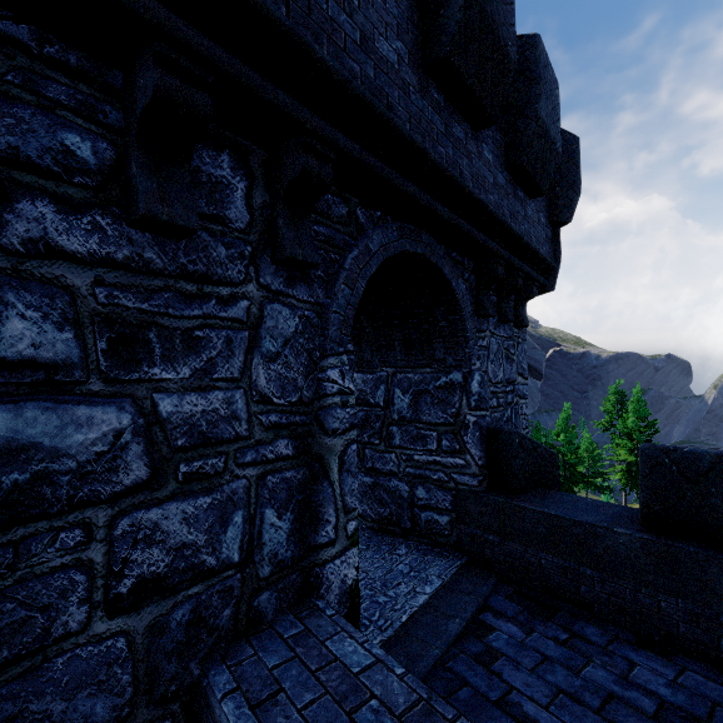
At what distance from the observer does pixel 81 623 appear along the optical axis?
1.99 meters

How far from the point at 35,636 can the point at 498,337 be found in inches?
263

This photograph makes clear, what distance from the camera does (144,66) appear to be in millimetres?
2093

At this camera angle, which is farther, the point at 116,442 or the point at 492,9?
the point at 492,9

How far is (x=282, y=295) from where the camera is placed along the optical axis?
309cm

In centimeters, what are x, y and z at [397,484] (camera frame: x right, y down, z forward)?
(60, 205, 656)

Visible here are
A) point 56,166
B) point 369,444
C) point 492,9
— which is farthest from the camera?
point 369,444

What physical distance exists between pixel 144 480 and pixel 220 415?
1.90 feet

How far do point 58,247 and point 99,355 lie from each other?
21.7 inches

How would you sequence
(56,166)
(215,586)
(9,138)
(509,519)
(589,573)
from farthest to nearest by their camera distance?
(509,519)
(589,573)
(215,586)
(56,166)
(9,138)

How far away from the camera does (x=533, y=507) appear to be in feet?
16.4

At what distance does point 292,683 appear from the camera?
2276 mm

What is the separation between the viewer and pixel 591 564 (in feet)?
14.5

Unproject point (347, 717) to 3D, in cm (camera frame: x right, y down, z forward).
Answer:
(-7, 185, 204)

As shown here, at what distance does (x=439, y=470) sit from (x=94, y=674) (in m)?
4.81

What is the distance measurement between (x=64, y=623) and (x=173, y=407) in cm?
114

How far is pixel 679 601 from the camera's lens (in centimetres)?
380

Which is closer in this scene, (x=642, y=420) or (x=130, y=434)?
(x=130, y=434)

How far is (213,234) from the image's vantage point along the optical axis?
265cm

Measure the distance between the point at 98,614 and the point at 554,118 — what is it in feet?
26.4

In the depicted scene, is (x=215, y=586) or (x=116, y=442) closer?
(x=116, y=442)

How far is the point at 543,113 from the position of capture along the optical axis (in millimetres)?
5759

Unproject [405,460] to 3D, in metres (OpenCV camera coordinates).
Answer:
(0.73, 1.63, 6.46)
